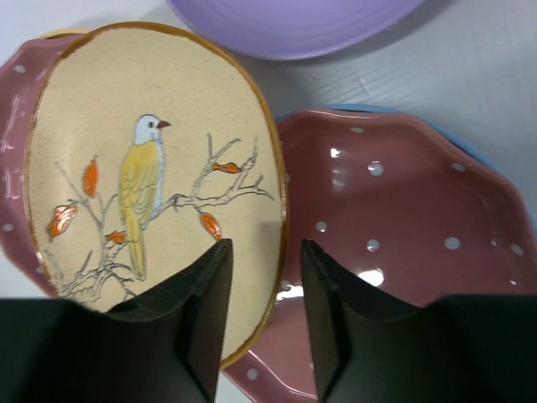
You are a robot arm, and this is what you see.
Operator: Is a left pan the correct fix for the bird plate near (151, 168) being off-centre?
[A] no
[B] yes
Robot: B
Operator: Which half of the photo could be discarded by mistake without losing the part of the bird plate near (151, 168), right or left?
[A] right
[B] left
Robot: A
